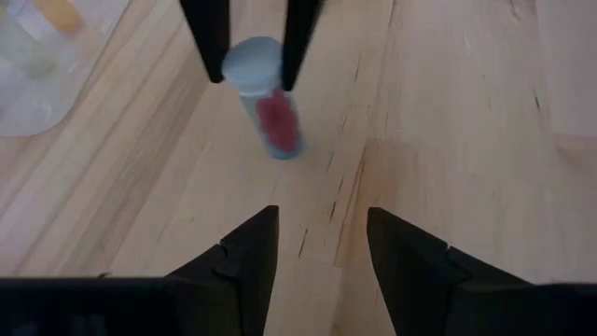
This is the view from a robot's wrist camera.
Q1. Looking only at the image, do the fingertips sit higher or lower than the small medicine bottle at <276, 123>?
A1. Lower

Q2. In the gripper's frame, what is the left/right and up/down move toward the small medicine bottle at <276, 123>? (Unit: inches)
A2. Left: 0.8in, up: 1.1in

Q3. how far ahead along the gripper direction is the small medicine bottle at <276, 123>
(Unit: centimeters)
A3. 4.5cm

